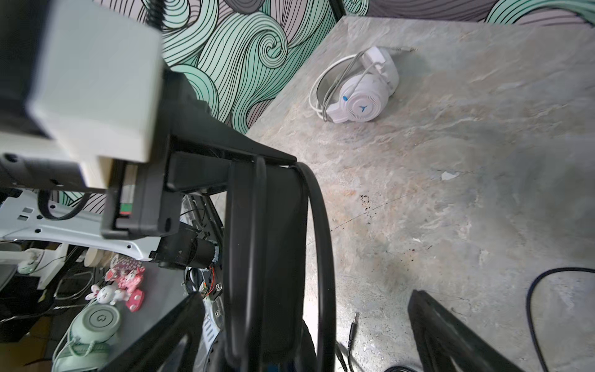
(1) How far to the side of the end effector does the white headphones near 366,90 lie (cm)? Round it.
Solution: right by 12 cm
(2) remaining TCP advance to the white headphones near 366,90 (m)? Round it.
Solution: 0.37 m
